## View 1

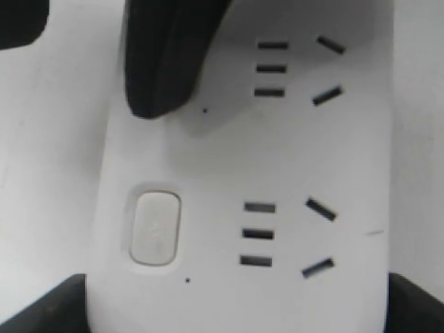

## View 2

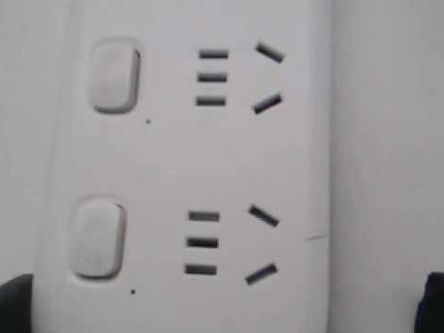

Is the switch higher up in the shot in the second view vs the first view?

yes

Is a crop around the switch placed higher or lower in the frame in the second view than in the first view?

higher

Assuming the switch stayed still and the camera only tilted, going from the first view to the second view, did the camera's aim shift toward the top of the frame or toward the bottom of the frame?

toward the bottom of the frame

